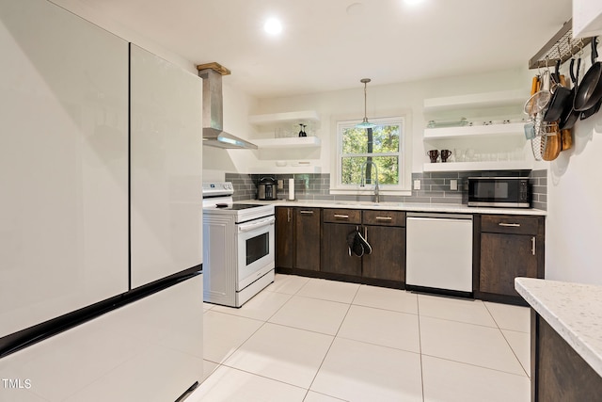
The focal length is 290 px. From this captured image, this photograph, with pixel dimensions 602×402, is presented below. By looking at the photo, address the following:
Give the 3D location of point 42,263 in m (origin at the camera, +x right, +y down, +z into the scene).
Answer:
(-0.83, 0.20, 0.91)

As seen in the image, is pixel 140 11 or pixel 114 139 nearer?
pixel 114 139

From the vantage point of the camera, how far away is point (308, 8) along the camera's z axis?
2.10 meters

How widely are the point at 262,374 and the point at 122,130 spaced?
1523mm

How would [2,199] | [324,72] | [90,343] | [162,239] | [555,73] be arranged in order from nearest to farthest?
[2,199] → [90,343] → [162,239] → [555,73] → [324,72]

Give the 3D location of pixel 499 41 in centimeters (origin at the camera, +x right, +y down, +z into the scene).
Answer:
(178, -143, 257)

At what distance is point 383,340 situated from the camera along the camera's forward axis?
2.08 meters

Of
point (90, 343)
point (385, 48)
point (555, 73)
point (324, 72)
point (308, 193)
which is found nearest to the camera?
point (90, 343)

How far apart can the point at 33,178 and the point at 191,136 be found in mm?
727

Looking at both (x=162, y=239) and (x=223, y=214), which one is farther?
(x=223, y=214)

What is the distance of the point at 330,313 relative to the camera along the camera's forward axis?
252cm

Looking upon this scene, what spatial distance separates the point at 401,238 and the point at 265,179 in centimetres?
205

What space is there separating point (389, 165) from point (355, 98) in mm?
1009

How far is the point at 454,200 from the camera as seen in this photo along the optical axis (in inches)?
134

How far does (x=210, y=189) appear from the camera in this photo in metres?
3.14

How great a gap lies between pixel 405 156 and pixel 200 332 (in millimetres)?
3074

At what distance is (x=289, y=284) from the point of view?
3.22m

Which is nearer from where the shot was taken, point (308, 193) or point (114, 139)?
point (114, 139)

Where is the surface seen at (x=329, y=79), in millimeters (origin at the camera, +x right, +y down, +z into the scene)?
(350, -1481, 3486)

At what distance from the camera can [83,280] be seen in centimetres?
103

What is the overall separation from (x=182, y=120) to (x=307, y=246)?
2.29m

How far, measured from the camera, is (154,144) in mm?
1306

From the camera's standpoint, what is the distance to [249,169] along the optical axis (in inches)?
159
